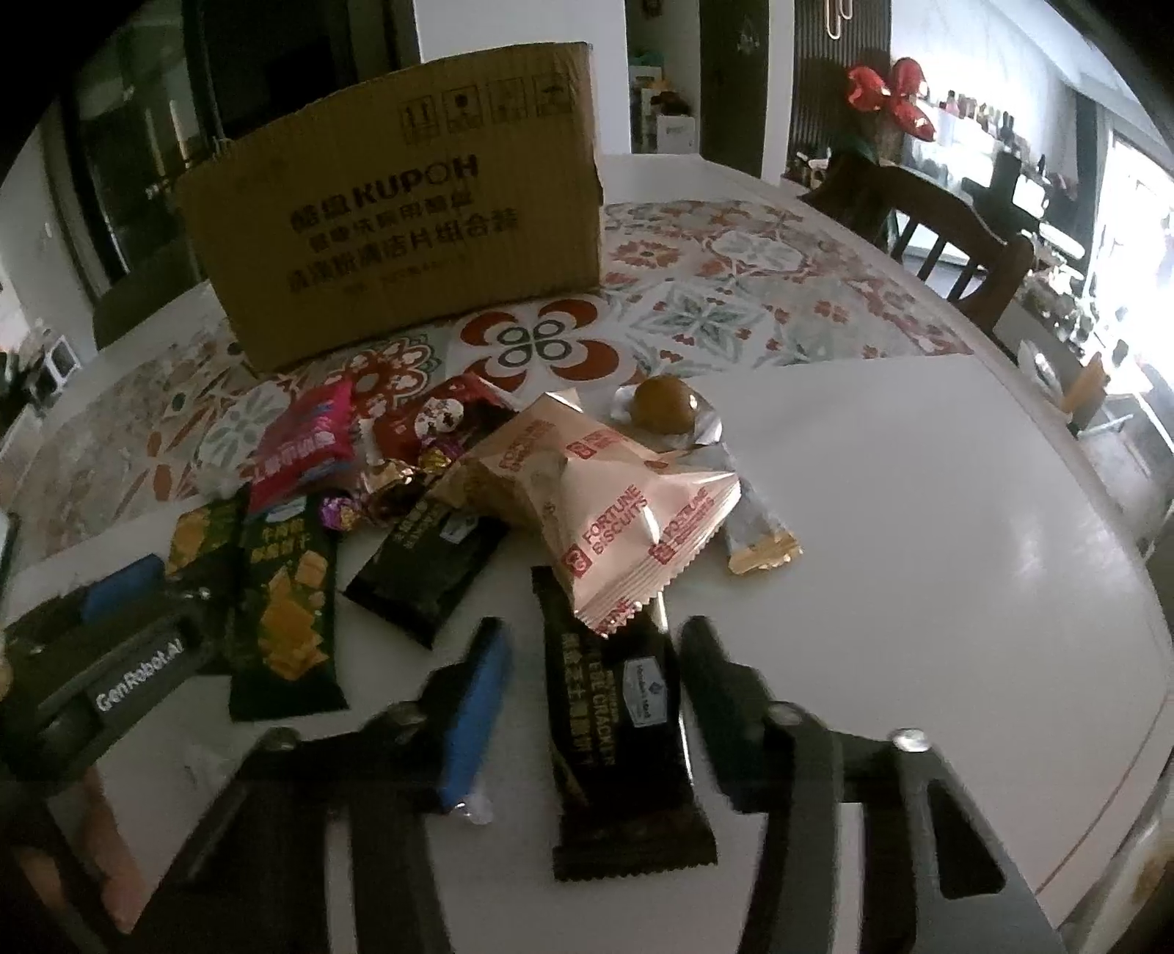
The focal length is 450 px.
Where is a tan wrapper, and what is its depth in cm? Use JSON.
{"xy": [621, 518], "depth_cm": 11.4}
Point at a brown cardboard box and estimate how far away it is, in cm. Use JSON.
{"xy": [442, 187], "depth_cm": 17.4}
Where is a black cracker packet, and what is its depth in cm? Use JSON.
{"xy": [434, 551], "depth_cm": 13.8}
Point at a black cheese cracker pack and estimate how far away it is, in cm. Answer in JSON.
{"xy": [283, 643], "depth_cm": 11.9}
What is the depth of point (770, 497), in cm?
15.5
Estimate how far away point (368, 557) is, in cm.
14.7
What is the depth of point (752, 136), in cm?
194.3
